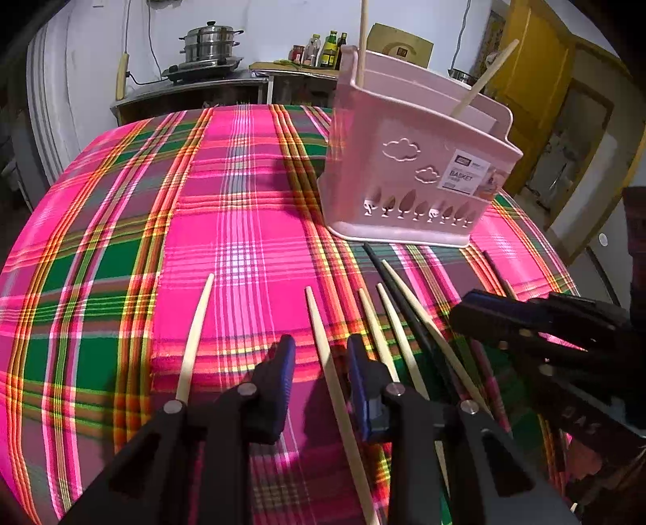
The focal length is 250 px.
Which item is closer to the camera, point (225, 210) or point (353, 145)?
point (353, 145)

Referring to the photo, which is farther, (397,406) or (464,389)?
(464,389)

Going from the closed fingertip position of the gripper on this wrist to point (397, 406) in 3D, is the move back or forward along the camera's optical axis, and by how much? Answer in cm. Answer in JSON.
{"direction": "back", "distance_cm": 6.0}

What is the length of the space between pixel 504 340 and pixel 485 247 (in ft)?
0.53

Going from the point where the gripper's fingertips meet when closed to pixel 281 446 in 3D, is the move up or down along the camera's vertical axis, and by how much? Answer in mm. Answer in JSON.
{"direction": "down", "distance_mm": 46}

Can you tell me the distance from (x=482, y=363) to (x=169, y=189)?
301 mm

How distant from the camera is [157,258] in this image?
5.83 inches

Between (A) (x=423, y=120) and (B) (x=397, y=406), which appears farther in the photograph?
(A) (x=423, y=120)

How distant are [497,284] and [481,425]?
0.18m

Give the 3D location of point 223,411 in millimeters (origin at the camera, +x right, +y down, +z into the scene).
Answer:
(-30, 42, 66)

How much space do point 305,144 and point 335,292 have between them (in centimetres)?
22.6

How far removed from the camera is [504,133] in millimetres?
145

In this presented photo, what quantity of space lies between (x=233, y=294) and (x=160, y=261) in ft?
0.20

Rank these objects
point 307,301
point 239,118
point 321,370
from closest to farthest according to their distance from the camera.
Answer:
point 321,370 → point 307,301 → point 239,118

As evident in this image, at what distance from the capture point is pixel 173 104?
0.81m

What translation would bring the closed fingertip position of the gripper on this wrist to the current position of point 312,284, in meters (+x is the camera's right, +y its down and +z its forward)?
(-0.004, -0.030, 0.026)

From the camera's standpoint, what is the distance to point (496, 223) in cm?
25.7

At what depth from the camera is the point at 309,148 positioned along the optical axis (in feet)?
0.92

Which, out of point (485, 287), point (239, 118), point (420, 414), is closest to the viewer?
point (420, 414)

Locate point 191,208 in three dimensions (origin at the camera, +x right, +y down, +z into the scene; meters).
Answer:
(-0.107, -0.057, 0.183)

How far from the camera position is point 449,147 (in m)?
0.13

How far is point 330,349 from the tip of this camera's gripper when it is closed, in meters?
0.008

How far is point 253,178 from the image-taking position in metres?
0.22

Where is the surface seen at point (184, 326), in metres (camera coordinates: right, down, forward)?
(-0.077, 0.028, 0.125)

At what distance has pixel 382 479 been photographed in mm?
92

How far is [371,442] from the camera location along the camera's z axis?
2.65 inches

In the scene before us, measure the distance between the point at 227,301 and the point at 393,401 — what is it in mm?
107
